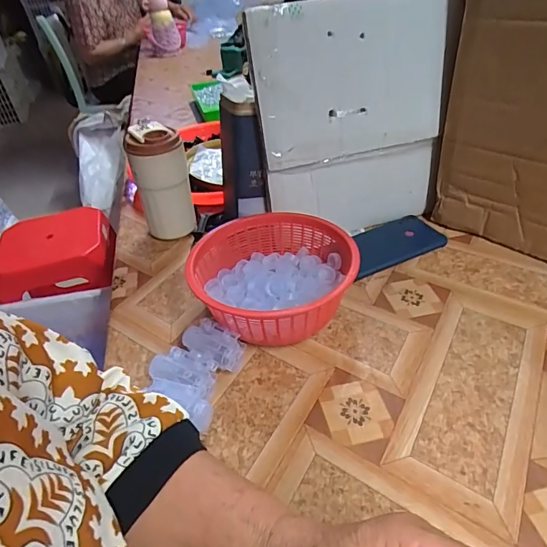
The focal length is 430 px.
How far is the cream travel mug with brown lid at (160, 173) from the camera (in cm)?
62.0
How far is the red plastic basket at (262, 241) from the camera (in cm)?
49.3
